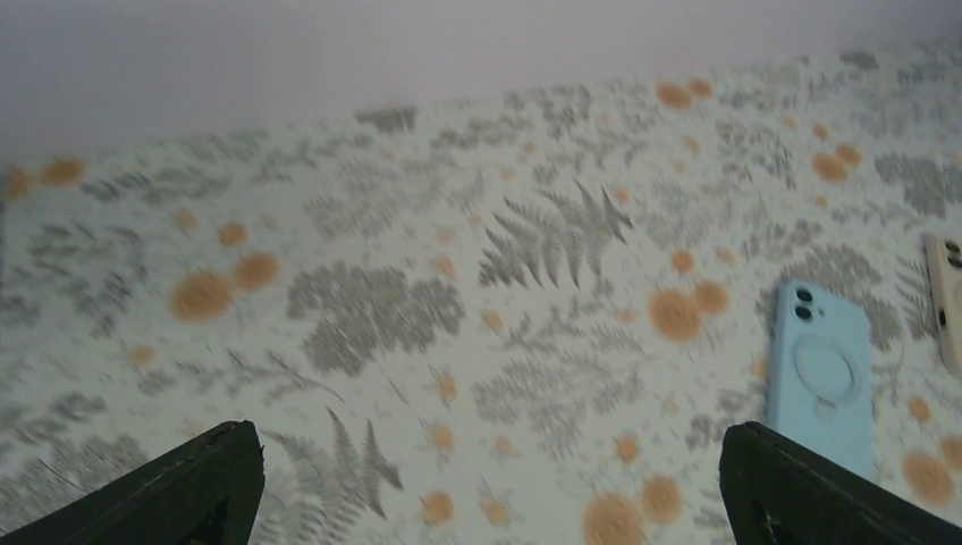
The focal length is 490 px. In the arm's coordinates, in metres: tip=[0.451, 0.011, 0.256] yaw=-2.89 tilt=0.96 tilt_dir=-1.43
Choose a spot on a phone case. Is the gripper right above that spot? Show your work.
Phone case: at (819, 377)
Going straight down, the gripper lands at: (431, 517)
Offset right in the image: about 0.300 m
Offset up in the image: about 0.099 m
Image right, in the arm's axes = (cos(yaw), sin(yaw)) = (cos(-2.89), sin(-2.89)) = (-0.969, -0.249)
Image up, in the arm's axes = (-sin(yaw), cos(yaw)) = (0.249, -0.969)
Move = offset right * image right + offset up * image up = 0.300 * (-0.969, -0.249) + 0.099 * (0.249, -0.969) = (-0.266, -0.171) m
Goal = tip + move = (0.451, 0.011) + (-0.266, -0.171) = (0.185, -0.160) m
Length of the move = sqrt((-0.266)^2 + (-0.171)^2) = 0.316 m
Lined up (within 0.02 m)? 0.316 >= 0.02, so no
